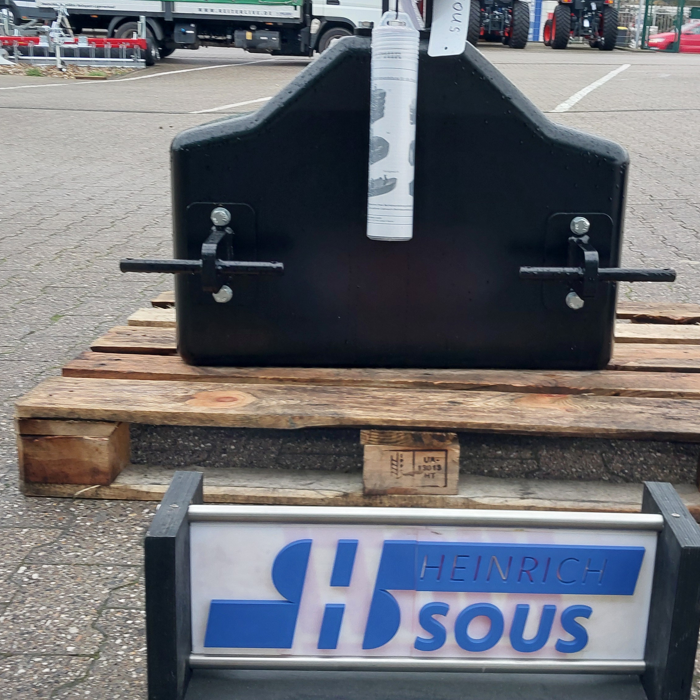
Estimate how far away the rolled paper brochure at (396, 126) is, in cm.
155.1
